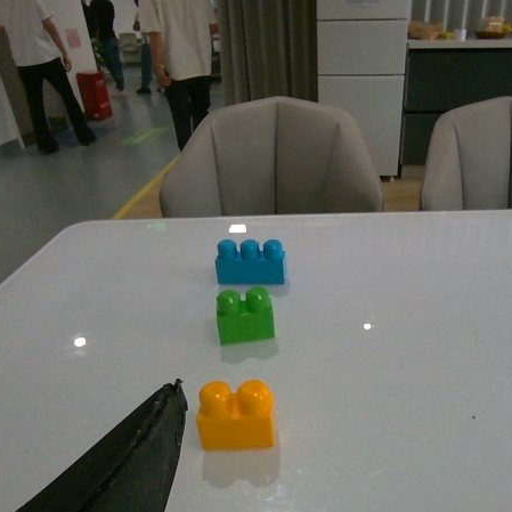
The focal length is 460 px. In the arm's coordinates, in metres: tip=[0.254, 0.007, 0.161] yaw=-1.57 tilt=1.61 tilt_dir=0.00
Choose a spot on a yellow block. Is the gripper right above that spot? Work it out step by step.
Yellow block: at (236, 414)
Where the gripper would land: below the picture
Offset right in the picture ≈ -0.065 m
Offset up in the picture ≈ 0.203 m
Picture right, in the arm's axes = (cos(yaw), sin(yaw)) = (cos(-1.57), sin(-1.57)) = (0.001, -1.000)
Picture up, in the arm's axes = (-sin(yaw), cos(yaw)) = (1.000, 0.001)
Move = offset right * picture right + offset up * picture up = -0.065 * (0.001, -1.000) + 0.203 * (1.000, 0.001) = (0.203, 0.065) m
New position = tip + move = (0.254, 0.007) + (0.203, 0.065) = (0.457, 0.072) m
Distance to move = sqrt(0.203^2 + 0.065^2) = 0.213 m
Lined up (within 0.02 m)? 0.213 >= 0.02, so no
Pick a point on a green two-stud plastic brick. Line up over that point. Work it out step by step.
Green two-stud plastic brick: at (244, 316)
Where the gripper would land: below the picture
Offset right in the picture ≈ -0.078 m
Offset up in the picture ≈ 0.353 m
Picture right, in the arm's axes = (cos(yaw), sin(yaw)) = (cos(-1.57), sin(-1.57)) = (0.001, -1.000)
Picture up, in the arm's axes = (-sin(yaw), cos(yaw)) = (1.000, 0.001)
Move = offset right * picture right + offset up * picture up = -0.078 * (0.001, -1.000) + 0.353 * (1.000, 0.001) = (0.353, 0.078) m
New position = tip + move = (0.254, 0.007) + (0.353, 0.078) = (0.607, 0.085) m
Distance to move = sqrt(0.353^2 + 0.078^2) = 0.362 m
Lined up before moving (within 0.02 m)? 0.362 >= 0.02, so no
